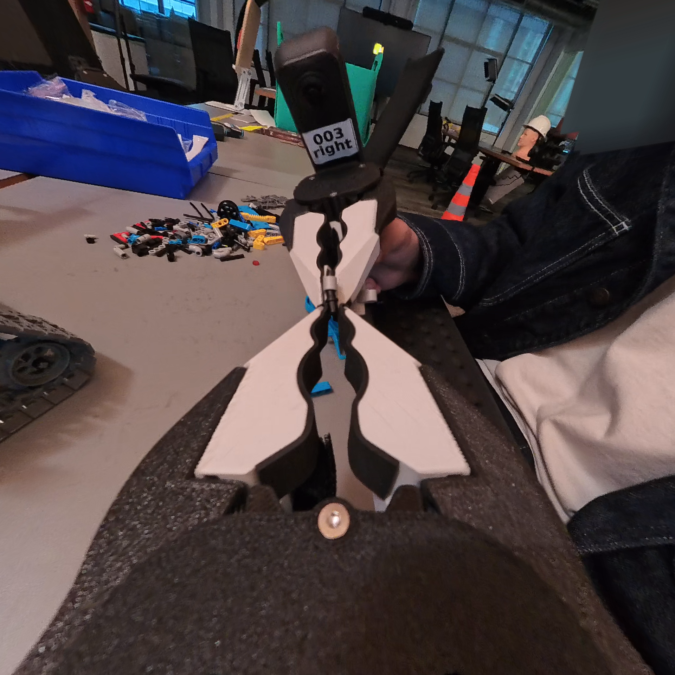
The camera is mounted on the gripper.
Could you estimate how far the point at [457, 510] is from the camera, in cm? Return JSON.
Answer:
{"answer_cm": 5.7}
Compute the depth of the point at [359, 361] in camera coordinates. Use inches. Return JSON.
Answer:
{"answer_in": 4.0}
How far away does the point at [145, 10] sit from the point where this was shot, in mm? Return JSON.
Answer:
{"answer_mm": 4081}
